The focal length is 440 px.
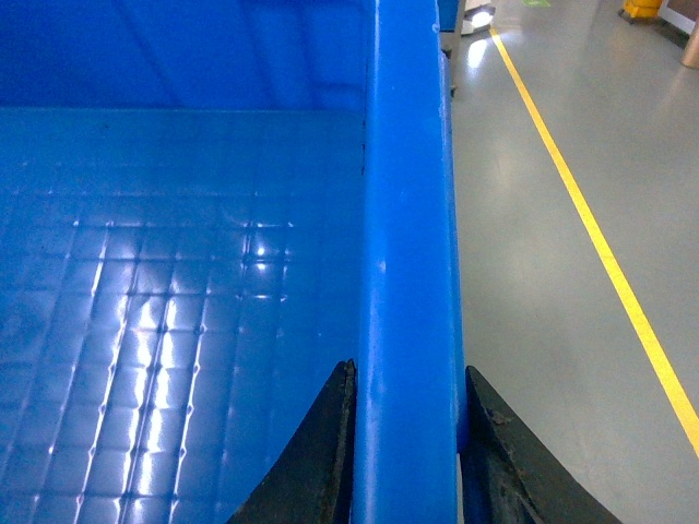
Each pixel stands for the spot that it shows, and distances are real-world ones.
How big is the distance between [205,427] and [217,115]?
0.196 m

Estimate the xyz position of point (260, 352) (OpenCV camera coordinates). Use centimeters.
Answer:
(-5.1, 4.2, 22.8)

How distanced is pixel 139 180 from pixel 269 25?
0.122 metres

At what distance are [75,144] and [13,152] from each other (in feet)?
0.128

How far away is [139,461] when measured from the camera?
209 mm

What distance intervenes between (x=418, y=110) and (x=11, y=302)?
0.255 metres

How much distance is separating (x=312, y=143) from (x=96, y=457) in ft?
0.684

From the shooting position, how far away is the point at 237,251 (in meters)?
0.249

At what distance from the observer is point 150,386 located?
0.223m

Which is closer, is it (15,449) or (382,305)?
(382,305)

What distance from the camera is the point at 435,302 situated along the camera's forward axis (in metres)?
0.078

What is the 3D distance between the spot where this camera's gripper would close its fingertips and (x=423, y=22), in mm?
84

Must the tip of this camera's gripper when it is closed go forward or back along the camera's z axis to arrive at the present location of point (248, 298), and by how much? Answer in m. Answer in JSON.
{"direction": "forward", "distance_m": 0.138}

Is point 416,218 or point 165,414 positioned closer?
point 416,218

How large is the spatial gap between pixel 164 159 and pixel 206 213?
5.1cm

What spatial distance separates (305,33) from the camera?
0.236m

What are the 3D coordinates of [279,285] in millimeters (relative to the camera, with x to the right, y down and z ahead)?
(-43, 8, 241)

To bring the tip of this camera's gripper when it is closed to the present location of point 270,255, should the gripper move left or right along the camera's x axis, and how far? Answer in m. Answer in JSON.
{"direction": "left", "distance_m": 0.058}

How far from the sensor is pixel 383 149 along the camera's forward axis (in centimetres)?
8.8

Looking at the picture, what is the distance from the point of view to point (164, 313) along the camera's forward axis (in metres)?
0.240

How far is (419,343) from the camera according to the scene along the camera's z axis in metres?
0.075

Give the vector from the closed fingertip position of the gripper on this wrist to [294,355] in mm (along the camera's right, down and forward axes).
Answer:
(-42, 21, 125)

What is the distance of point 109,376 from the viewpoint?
22.8 cm

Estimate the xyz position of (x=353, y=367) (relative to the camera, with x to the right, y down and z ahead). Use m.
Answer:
(-0.001, 0.017, 0.078)

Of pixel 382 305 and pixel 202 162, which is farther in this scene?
pixel 202 162
